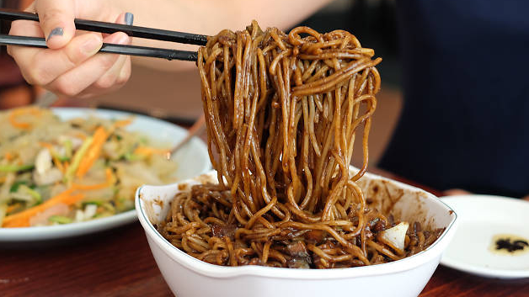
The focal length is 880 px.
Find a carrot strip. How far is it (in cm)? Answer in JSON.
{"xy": [39, 209], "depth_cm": 71.0}
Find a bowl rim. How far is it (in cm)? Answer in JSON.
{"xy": [291, 272], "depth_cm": 47.8}
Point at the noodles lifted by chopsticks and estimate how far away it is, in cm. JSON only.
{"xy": [285, 156], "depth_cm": 55.3}
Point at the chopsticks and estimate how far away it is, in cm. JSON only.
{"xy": [81, 26], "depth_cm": 59.3}
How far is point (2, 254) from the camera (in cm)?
67.1
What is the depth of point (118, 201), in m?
0.748
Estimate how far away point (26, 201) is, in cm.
73.2
